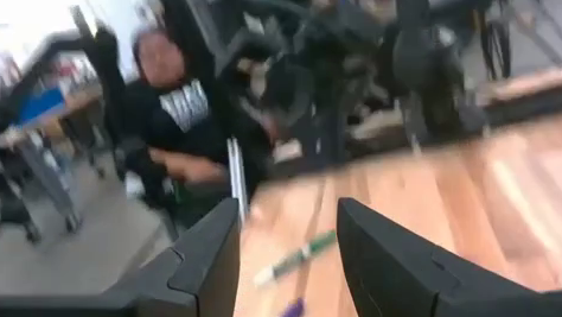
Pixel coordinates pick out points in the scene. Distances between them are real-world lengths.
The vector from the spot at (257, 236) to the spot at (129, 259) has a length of 218.5 cm.
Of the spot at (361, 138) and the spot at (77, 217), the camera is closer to the spot at (361, 138).
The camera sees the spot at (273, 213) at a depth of 67.3 cm.
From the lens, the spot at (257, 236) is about 62.7 cm away.
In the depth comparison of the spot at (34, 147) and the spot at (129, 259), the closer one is the spot at (129, 259).
